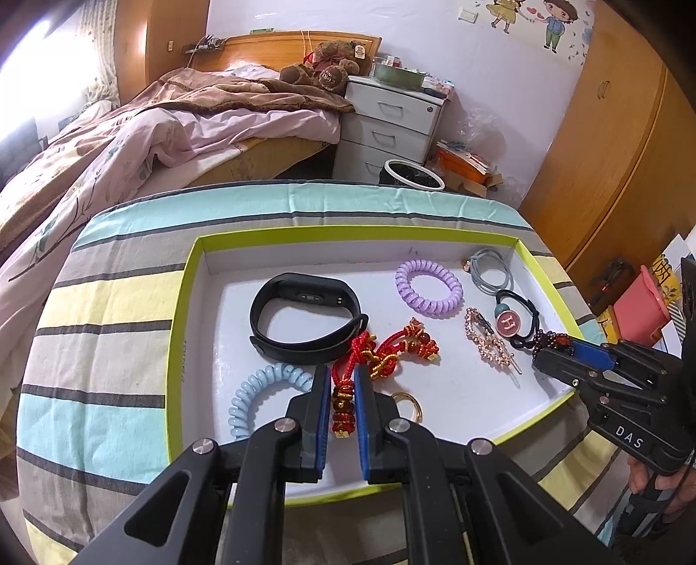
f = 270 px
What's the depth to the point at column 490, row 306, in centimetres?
~19.9 centimetres.
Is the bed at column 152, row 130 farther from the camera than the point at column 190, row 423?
Yes.
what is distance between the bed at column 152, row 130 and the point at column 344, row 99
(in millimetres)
~817 millimetres.
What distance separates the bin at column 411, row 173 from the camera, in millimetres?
~993 millimetres.
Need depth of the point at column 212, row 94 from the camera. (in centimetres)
~60.5 centimetres.
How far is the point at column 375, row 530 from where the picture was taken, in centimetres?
~9.6 centimetres.
